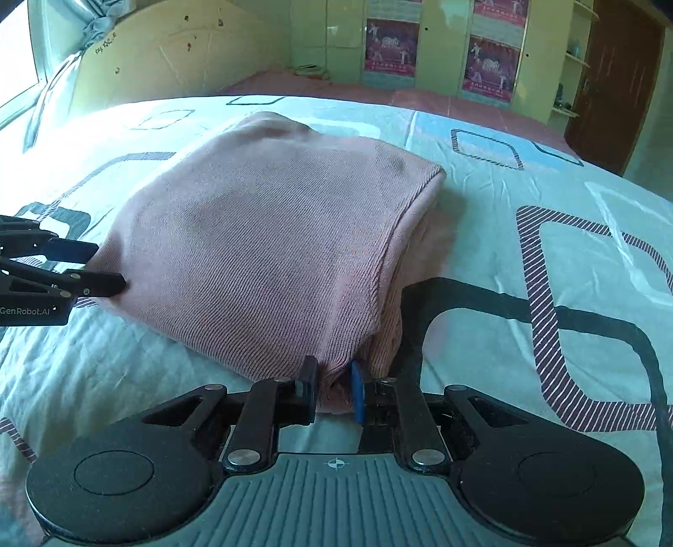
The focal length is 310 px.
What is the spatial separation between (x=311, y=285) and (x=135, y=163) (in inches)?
14.11

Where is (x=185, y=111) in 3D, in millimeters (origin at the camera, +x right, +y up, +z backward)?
(-299, 352, -494)

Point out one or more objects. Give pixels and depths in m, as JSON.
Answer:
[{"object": "cream headboard", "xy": [168, 63], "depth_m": 0.996}, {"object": "garment", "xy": [261, 236], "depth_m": 0.197}, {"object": "sheet", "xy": [526, 261], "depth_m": 0.235}]

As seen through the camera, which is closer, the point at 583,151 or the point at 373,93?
the point at 373,93

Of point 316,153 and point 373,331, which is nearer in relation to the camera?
point 373,331

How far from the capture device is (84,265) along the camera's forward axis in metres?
0.197

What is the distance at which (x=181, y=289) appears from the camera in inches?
6.89

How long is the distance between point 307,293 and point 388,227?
0.076m

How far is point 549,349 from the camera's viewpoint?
17.7 centimetres

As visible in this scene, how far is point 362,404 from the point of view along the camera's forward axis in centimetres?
9.8

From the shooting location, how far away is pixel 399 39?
1.723 metres

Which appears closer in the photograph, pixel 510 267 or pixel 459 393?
pixel 459 393

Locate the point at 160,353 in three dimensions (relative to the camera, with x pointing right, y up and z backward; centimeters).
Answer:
(-10.8, -3.8, -16.8)

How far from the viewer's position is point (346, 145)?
0.289 metres

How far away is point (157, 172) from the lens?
1.044 ft

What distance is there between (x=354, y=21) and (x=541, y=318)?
2.514m

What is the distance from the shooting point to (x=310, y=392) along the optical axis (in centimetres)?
9.7

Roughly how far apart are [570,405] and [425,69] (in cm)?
245.3
